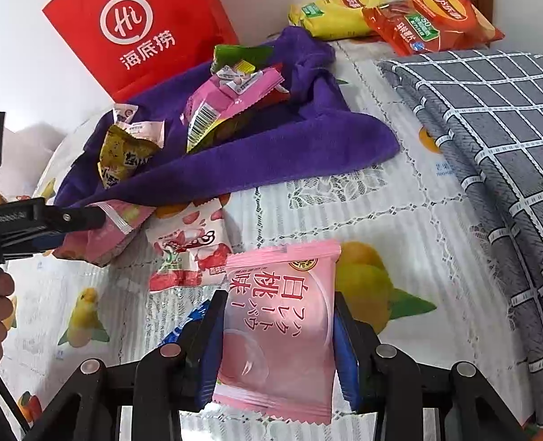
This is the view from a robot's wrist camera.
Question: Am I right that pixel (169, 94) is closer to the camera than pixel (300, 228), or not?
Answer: no

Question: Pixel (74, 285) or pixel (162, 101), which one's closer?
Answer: pixel (74, 285)

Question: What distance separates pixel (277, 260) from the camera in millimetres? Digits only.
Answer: 111

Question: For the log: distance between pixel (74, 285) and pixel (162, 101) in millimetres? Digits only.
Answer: 278

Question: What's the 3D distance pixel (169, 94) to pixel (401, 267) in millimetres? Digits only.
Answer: 370

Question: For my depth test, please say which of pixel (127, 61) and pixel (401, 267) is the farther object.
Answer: pixel (127, 61)

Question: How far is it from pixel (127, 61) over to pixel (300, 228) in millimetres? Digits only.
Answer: 384

